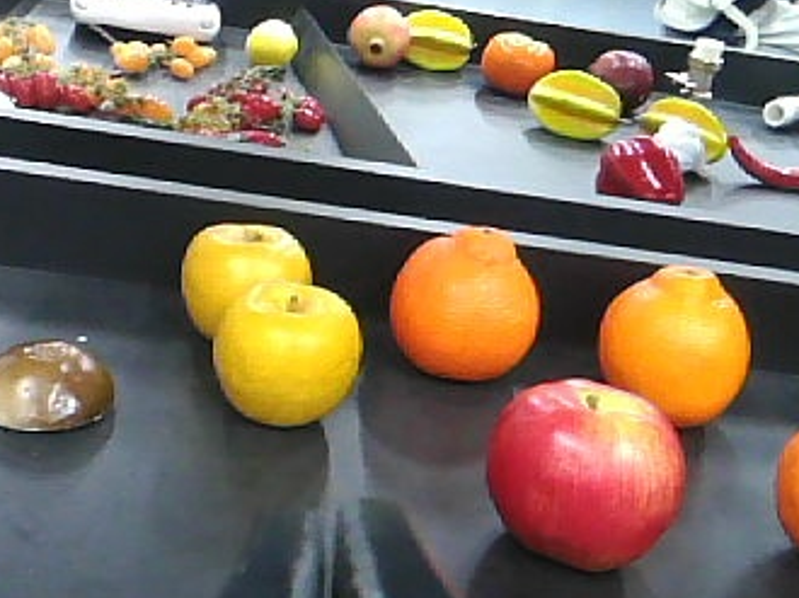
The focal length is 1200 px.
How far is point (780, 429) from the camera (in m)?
0.790
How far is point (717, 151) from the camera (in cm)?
128.2
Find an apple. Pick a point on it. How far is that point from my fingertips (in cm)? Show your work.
Where the fingertips would meet: pixel (335, 594), depth ≈ 12.0 cm
Apple: pixel (587, 463), depth ≈ 56.7 cm
Forward = object depth − fingertip depth = 56.7 − 12.0 = 44.7 cm
Right of the fingertips ≈ 11.9 cm
Down from the fingertips ≈ 5.0 cm
Straight-line distance = √(forward² + right² + down²) = √(44.7² + 11.9² + 5.0²) = 46.5 cm
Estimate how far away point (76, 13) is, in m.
1.375
